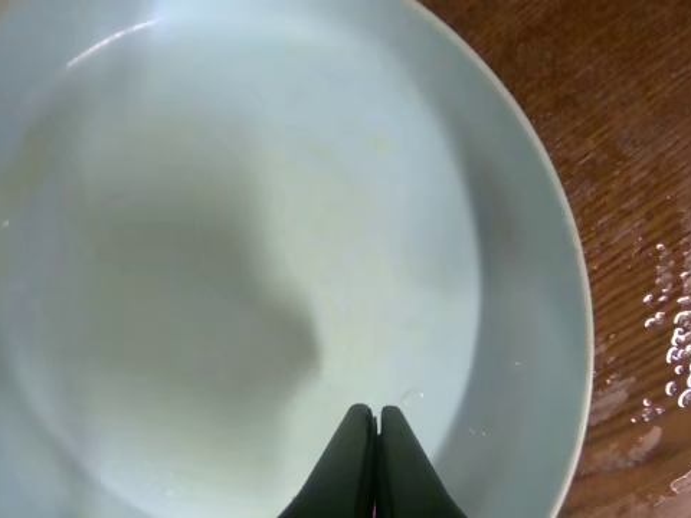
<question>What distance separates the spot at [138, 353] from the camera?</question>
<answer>15.8 cm.</answer>
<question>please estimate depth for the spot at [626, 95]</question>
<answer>13.4 cm.</answer>
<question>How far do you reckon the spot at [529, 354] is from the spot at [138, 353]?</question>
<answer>12.5 cm.</answer>
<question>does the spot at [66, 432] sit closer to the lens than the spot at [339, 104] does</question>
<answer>No.</answer>
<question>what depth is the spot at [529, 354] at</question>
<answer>13.9 cm.</answer>
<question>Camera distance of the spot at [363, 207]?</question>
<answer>14.3 cm.</answer>
